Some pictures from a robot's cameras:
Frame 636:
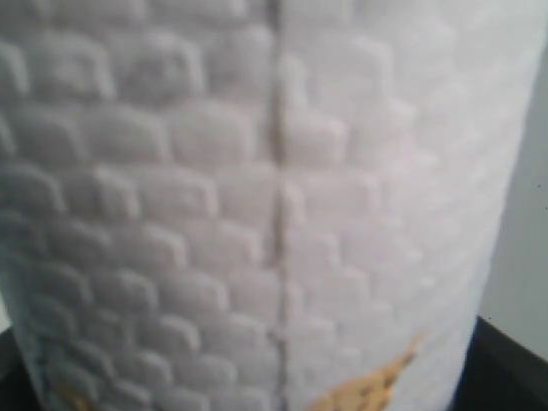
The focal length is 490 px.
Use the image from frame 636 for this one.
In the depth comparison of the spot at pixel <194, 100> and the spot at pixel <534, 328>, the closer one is the spot at pixel <194, 100>.
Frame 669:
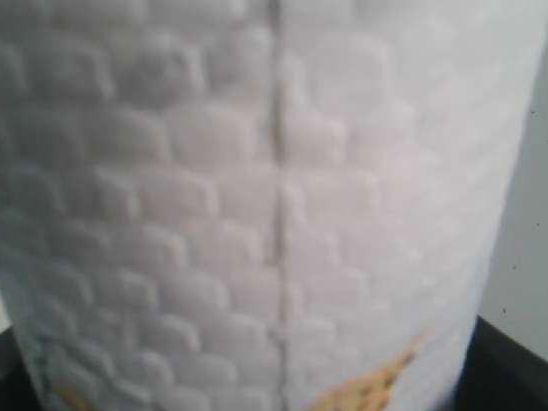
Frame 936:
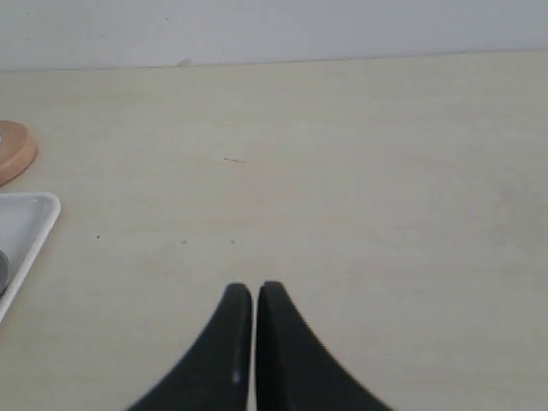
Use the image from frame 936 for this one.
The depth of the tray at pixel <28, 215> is 43.7cm.
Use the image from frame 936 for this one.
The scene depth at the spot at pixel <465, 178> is 43.3cm.
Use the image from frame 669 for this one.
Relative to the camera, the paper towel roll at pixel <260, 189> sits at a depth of 5.0cm.
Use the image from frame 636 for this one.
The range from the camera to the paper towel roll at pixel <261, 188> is 5.0cm.
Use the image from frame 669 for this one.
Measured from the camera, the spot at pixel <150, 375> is 6.1cm away.
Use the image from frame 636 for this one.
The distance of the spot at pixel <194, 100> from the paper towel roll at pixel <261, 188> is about 1.1cm.
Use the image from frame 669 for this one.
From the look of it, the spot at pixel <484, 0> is 4.8cm from the camera.
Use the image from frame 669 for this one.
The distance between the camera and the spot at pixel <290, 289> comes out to 5.6cm.
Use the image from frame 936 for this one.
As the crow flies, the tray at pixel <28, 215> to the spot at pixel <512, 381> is 39.4cm.
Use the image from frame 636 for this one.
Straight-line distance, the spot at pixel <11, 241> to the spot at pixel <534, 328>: 55.9cm.
